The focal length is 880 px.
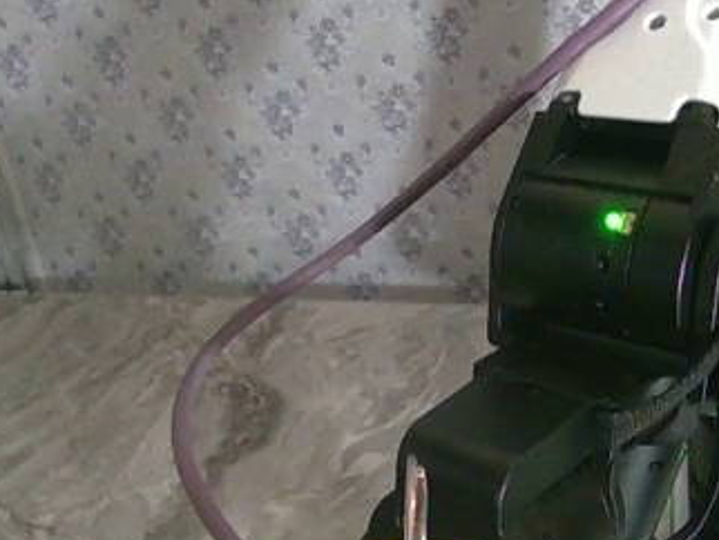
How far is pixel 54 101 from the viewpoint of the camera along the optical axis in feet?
3.060

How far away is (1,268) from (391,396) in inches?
22.44

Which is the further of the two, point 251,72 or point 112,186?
point 112,186

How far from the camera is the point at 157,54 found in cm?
87.3

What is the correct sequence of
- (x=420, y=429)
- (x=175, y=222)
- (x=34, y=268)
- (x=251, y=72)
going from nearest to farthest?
(x=420, y=429) < (x=251, y=72) < (x=175, y=222) < (x=34, y=268)

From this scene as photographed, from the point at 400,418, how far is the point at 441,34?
34.6 cm

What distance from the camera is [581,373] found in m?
0.274

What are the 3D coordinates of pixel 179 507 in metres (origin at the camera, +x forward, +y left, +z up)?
(0.592, 0.120, -0.159)

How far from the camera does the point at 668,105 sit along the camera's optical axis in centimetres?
27.6

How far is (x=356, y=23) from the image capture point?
796mm

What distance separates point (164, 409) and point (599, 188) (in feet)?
1.660

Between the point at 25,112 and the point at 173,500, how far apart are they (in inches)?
20.87

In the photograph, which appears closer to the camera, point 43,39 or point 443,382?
point 443,382

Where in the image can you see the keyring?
[416, 509]

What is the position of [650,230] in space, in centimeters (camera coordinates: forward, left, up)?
(26.1, -8.8, 1.2)

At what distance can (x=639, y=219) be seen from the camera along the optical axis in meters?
0.264

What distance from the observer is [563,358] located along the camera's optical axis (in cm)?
28.6

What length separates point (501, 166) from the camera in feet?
2.664
